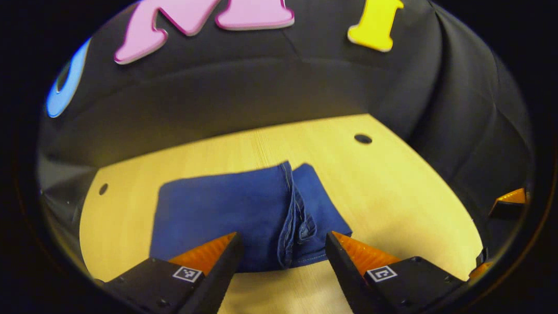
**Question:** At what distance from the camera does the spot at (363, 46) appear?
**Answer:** Around 0.287 meters

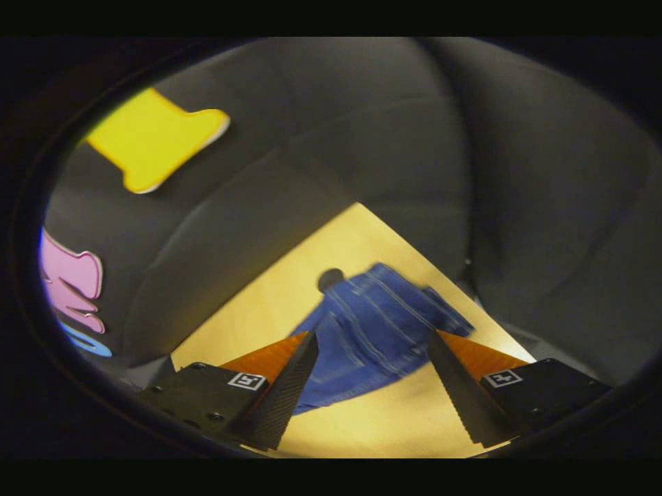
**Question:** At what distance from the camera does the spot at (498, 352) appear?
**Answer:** Around 0.075 meters

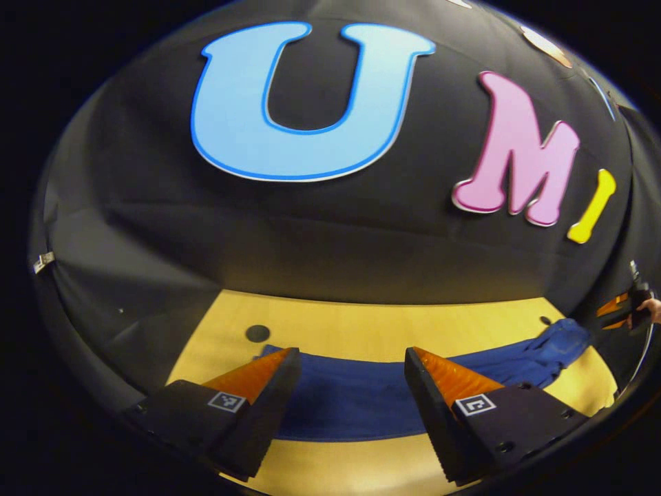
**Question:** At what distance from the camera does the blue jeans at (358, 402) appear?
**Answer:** Around 0.288 meters

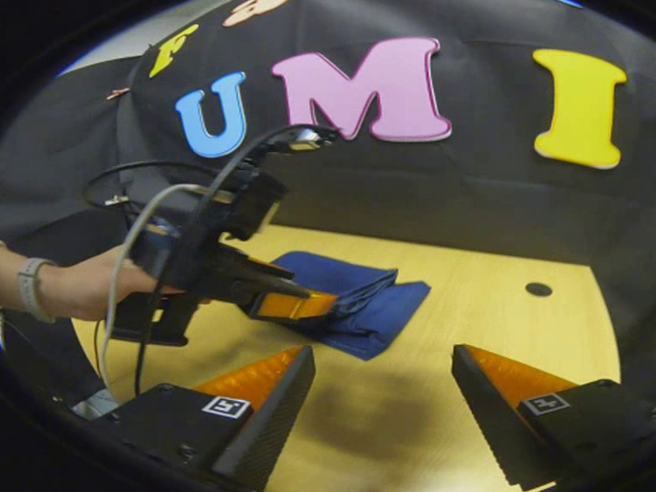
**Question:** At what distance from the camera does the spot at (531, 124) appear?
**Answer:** Around 0.281 meters

